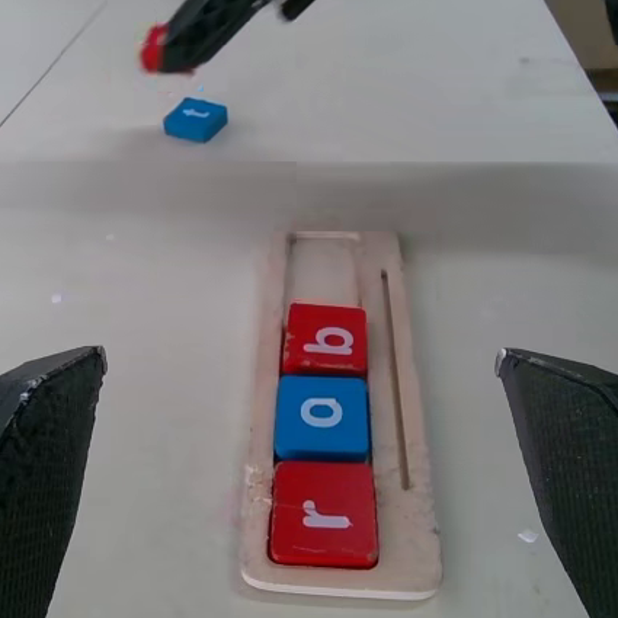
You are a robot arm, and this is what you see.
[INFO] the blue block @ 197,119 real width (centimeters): 3.6
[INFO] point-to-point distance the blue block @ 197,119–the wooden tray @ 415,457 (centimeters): 24.4
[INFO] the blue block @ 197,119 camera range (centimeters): 34.1
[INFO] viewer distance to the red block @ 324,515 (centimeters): 17.2
